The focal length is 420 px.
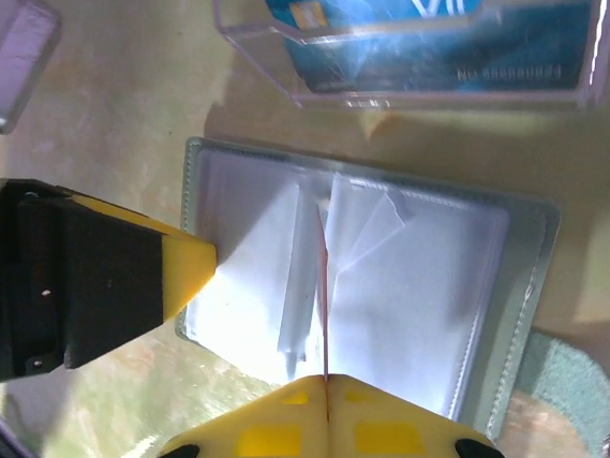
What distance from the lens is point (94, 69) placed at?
244mm

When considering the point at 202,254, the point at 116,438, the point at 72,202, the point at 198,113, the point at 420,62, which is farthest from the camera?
the point at 116,438

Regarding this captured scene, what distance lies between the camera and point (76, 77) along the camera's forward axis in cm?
25.6

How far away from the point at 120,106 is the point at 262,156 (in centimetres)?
10.6

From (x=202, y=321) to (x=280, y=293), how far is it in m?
0.056

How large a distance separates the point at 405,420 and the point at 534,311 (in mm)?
81

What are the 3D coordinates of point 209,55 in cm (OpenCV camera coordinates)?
(-4.4, -8.0, 19.3)

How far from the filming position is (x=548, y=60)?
10.4 cm

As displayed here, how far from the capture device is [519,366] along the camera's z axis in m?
0.134

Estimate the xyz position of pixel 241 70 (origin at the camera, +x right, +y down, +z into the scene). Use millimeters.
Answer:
(-28, -69, 184)

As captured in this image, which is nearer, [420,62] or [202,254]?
[420,62]

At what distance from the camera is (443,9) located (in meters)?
0.108

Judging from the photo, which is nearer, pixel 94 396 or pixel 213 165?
pixel 213 165

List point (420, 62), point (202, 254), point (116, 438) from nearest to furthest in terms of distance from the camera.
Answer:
point (420, 62) → point (202, 254) → point (116, 438)

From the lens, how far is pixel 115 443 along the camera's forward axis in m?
0.291

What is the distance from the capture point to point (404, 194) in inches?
5.64

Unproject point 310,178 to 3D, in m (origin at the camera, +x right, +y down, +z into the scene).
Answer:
(0.002, -0.020, 0.166)

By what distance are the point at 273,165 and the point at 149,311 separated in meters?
0.076

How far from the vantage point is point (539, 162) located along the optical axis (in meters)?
0.123

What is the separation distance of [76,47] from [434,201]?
234mm

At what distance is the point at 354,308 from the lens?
0.521 feet

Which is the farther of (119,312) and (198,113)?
(198,113)

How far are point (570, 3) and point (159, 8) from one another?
0.610 feet
